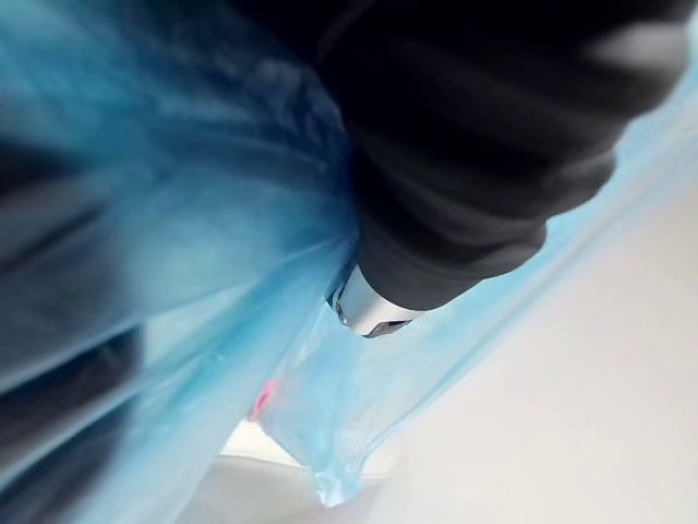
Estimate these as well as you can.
**how far away is the spot at (449, 212) from the camera in this shot
Measure in mm. Leave out the unit.**
60

**how far away is the spot at (244, 328) from the camera in this shot
Measure in mm. Leave out the unit.**
113

**how far away is the spot at (167, 490) from the camera in this shot
Measure in mm. Leave out the unit.**
131

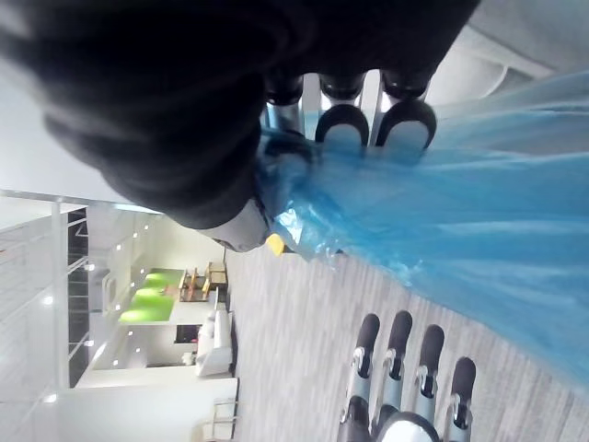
**how far away is the spot at (391, 287) from the camera in this shot
Measure in mm. Leave out the unit.**
1118

**how far away is the spot at (340, 348) from the camera in this shot
Measure in mm. Leave out the unit.**
1444

**how far away is the spot at (538, 137) from the camera in this shot
Measure in mm. Leave out the unit.**
172

